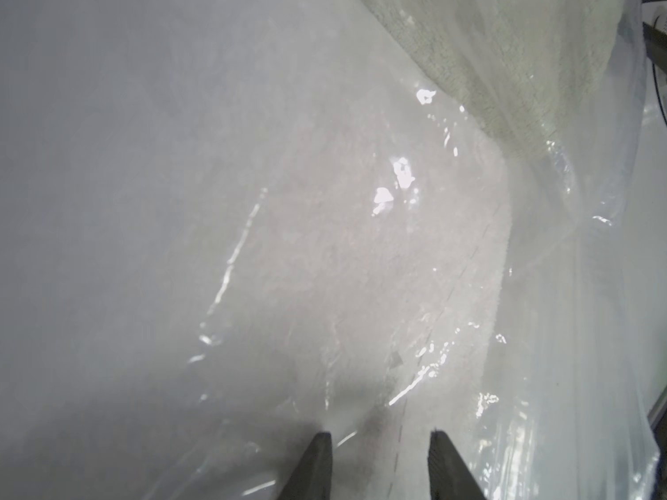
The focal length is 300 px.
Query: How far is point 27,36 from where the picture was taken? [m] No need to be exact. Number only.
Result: 0.08
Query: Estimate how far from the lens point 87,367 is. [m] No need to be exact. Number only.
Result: 0.08
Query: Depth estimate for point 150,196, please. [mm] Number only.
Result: 85
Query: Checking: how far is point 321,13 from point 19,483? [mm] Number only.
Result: 150
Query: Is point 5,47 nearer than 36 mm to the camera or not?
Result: No.
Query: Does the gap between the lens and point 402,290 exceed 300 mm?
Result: No.
